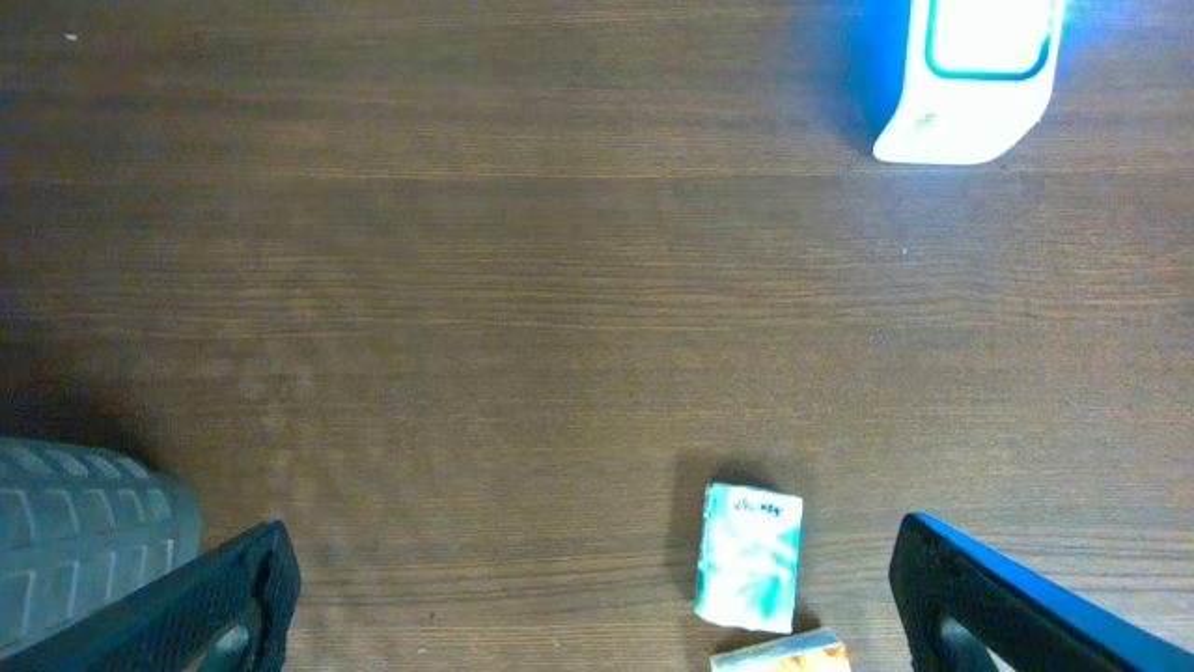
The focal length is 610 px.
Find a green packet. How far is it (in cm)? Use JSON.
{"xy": [752, 514], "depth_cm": 34.6}
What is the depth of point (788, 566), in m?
0.340
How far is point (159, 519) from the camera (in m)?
0.315
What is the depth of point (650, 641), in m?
0.359
